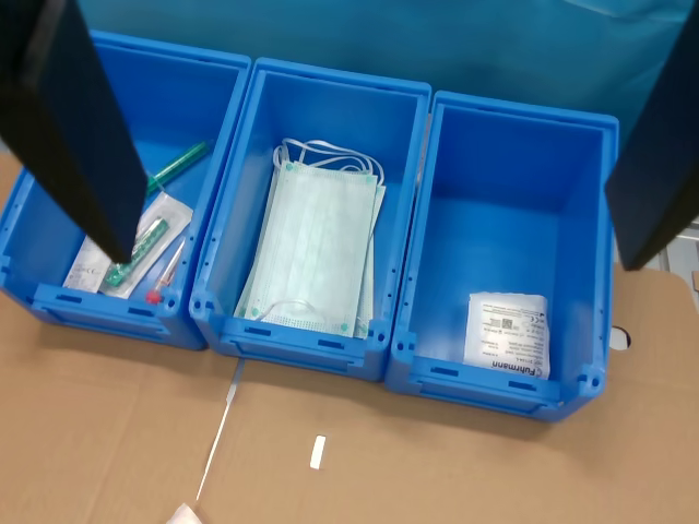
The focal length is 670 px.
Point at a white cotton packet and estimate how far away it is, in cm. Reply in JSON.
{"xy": [508, 324], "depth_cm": 57.4}
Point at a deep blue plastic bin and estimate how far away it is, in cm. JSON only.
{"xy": [510, 218], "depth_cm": 65.3}
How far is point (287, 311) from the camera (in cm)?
58.6
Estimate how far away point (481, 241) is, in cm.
64.3
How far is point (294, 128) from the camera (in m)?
0.65
